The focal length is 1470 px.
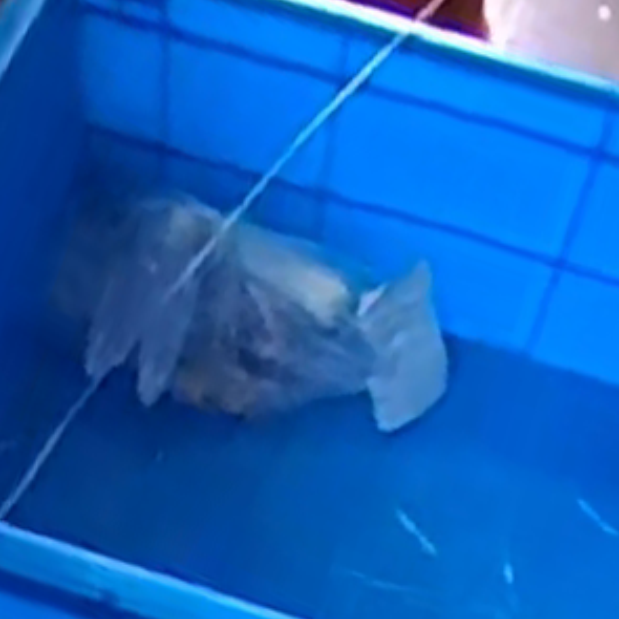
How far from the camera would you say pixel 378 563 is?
0.955 m

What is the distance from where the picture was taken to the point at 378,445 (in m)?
1.013

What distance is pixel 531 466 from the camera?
1.035 metres

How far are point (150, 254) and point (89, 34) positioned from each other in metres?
0.150

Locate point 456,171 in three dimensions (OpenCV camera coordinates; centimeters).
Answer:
(9.6, -8.9, 96.7)

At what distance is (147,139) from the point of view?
1030mm

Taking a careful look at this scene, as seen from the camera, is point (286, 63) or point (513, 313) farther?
point (513, 313)

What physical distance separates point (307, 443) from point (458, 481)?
109mm

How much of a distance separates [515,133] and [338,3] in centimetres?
13.6

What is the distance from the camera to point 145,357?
0.974m

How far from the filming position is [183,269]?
96.1cm

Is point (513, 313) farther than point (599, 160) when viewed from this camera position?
Yes

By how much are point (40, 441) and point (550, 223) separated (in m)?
0.364

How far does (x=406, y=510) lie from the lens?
99.0 cm

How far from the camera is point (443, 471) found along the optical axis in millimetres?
1013

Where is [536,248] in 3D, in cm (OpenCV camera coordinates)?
(15.3, -4.0, 99.6)

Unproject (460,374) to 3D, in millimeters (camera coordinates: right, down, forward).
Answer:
(109, 47, 1055)

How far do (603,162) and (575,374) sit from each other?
0.192 meters

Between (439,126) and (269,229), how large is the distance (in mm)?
135

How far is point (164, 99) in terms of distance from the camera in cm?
100.2
